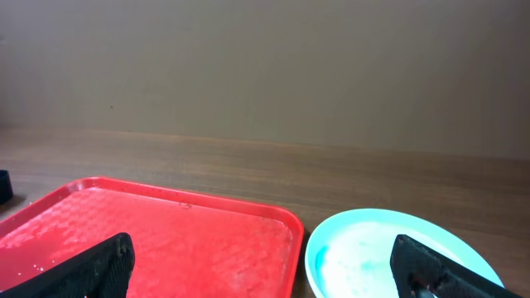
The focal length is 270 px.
Query: How far ahead of the fingertips, along the approach axis, is the red tray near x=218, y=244 in mm?
Result: 189mm
Query: How far do the fingertips need to slide left or right to match up with the cyan plate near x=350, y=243 in mm?
Result: 107mm right
Query: What's the lateral misalignment of the red tray relative to the jaws in mm?
Result: 58mm left
Query: How much does the wrist need to advance for the fingertips to be even with the cyan plate in mm?
Result: 180mm
